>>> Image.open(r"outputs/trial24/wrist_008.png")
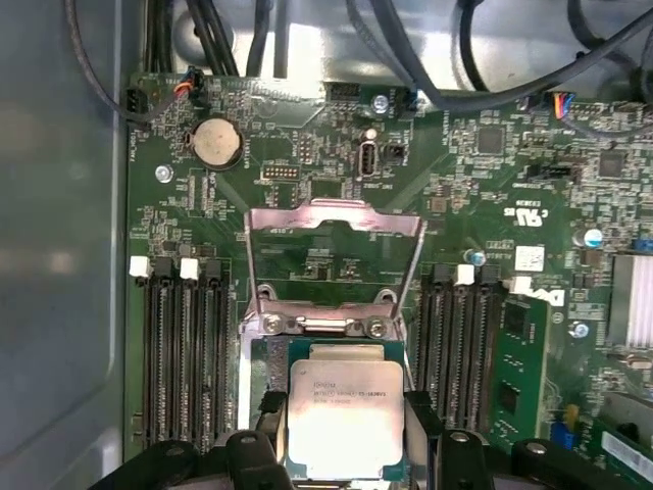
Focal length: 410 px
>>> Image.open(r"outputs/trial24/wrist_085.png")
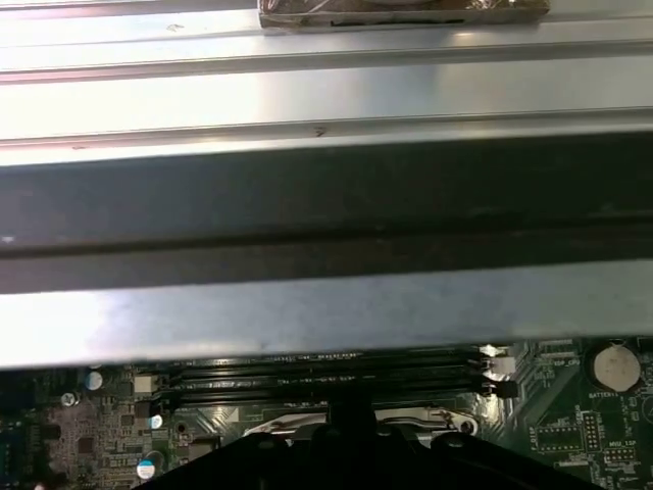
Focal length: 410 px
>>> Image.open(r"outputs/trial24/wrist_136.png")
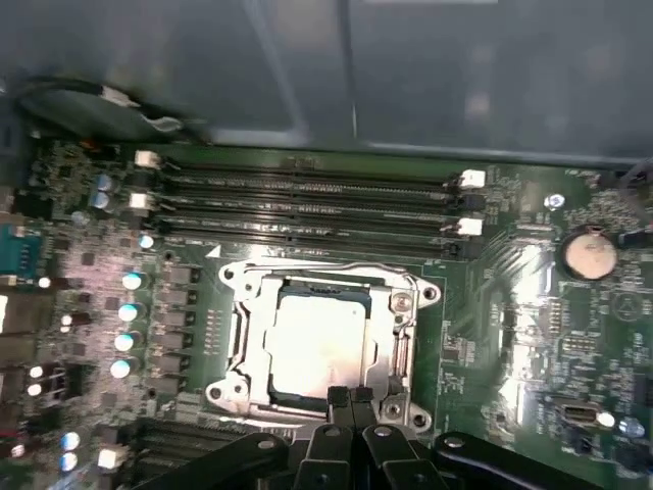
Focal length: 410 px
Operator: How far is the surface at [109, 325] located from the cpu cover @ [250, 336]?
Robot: 7.4 centimeters
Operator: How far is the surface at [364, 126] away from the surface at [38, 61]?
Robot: 12.0 centimeters
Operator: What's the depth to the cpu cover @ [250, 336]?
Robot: 18.5 centimeters
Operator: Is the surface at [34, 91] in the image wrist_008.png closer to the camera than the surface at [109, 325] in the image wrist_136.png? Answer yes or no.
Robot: yes
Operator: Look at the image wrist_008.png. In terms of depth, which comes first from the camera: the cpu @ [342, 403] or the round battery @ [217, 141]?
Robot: the cpu
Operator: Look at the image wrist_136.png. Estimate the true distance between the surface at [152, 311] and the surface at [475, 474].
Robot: 15.7 centimeters
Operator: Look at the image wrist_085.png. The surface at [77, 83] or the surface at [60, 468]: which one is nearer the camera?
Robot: the surface at [60, 468]
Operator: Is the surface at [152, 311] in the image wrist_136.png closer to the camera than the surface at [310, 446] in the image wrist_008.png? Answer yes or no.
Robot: no
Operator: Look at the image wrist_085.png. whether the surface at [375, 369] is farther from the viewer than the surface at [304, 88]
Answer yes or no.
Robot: no
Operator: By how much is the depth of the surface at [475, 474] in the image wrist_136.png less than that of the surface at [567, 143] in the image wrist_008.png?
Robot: 8.6 centimeters
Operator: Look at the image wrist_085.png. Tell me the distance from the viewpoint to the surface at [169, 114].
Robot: 22.4 centimeters
